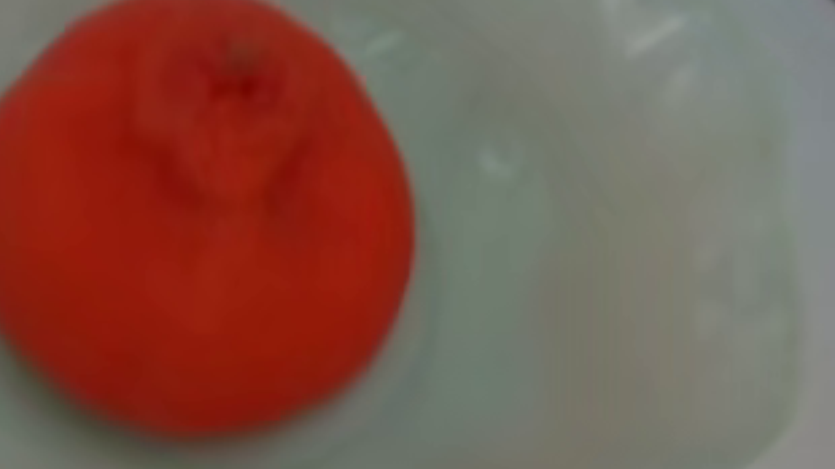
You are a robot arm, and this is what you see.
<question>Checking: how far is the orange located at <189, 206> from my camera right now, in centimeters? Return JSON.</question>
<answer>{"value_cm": 28.1}</answer>
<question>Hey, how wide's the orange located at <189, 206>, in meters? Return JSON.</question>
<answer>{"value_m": 0.084}</answer>
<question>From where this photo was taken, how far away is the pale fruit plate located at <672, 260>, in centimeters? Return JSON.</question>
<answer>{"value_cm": 35.1}</answer>
